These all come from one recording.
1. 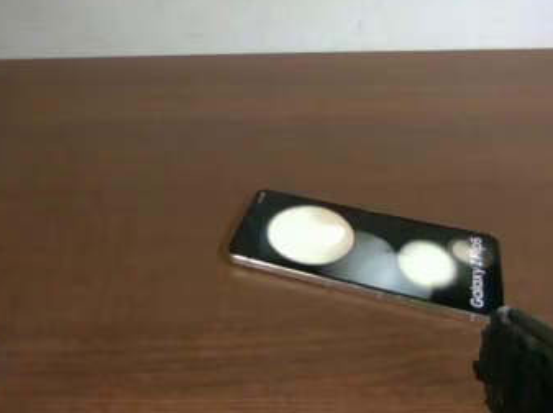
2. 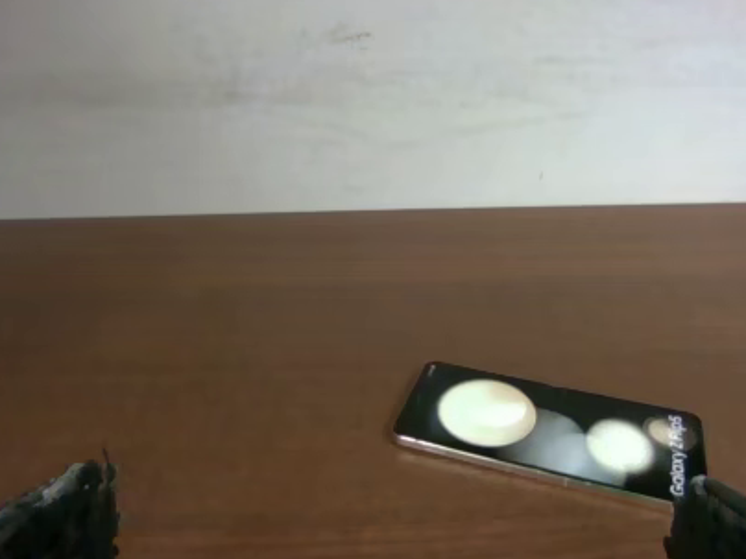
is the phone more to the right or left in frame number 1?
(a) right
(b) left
(a) right
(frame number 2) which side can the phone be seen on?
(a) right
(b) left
(a) right
